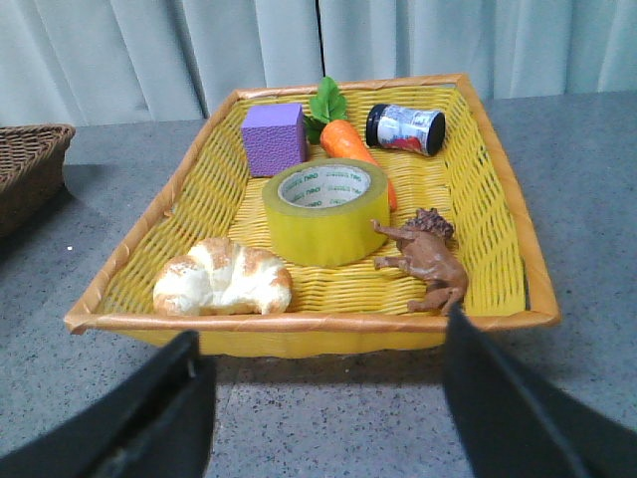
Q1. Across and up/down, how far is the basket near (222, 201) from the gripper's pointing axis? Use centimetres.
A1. Left 10.0 centimetres / down 7.9 centimetres.

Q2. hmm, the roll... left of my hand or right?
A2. Right.

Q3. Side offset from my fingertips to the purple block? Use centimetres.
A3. Left 5.0 centimetres.

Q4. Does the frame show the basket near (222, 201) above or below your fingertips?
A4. Above.

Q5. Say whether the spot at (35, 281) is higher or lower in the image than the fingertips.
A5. Higher.

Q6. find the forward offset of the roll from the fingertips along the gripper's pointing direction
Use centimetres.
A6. Approx. 36.0 centimetres.

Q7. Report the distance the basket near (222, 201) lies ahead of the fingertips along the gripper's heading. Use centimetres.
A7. Approx. 37.6 centimetres.

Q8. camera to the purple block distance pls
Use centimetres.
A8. Approx. 51.4 centimetres.

